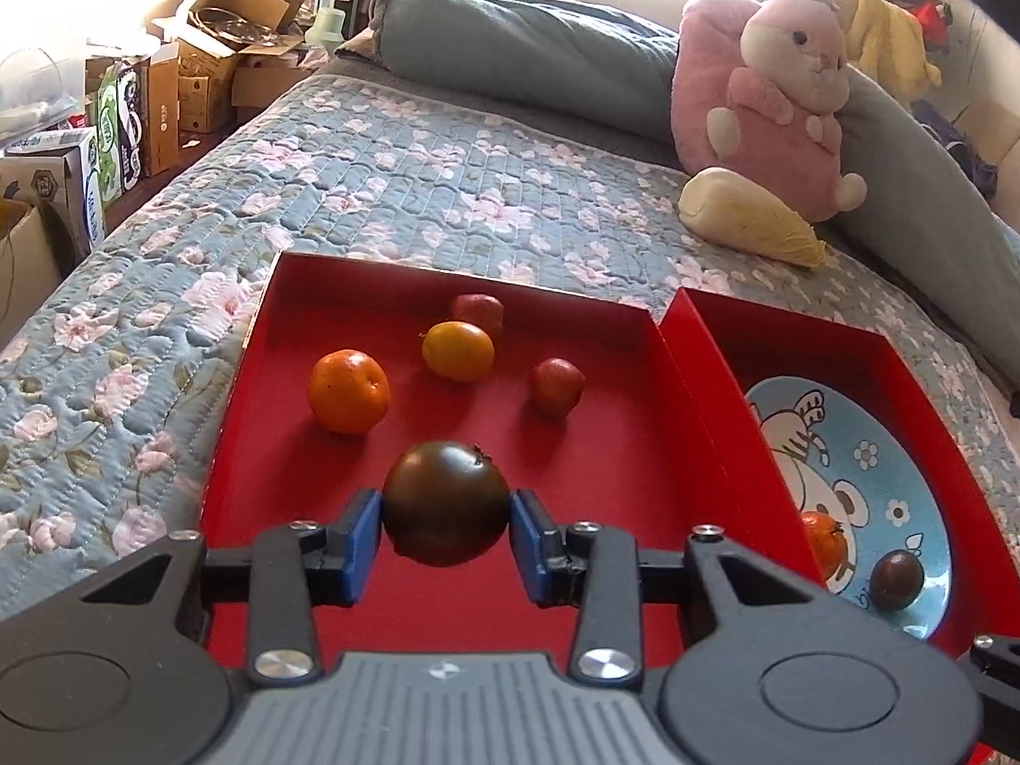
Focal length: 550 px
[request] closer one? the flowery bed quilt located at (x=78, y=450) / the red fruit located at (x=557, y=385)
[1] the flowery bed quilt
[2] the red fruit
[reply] [1] the flowery bed quilt
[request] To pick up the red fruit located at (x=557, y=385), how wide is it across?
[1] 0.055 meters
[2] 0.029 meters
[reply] [2] 0.029 meters
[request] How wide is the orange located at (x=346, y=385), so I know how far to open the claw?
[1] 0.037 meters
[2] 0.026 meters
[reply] [1] 0.037 meters
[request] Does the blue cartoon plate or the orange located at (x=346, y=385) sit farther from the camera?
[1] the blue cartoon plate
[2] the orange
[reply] [1] the blue cartoon plate
